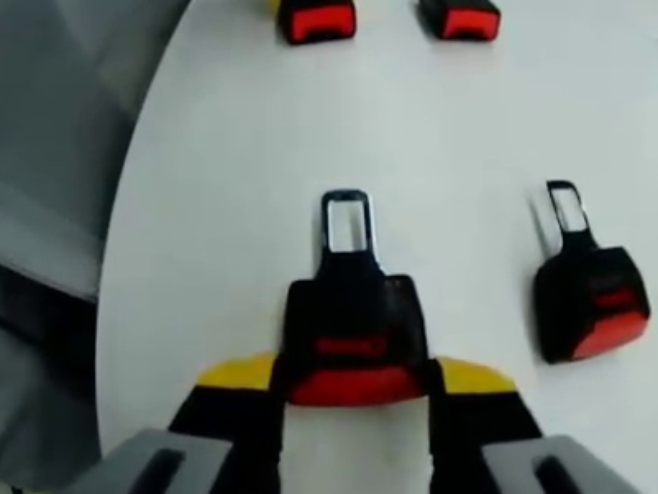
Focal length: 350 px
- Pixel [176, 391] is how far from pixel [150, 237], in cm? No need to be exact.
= 8
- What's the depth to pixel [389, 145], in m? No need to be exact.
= 0.17
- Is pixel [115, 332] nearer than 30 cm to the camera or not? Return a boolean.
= true
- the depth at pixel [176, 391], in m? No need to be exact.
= 0.13
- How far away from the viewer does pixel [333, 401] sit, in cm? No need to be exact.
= 11
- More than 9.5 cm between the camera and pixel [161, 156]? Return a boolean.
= true
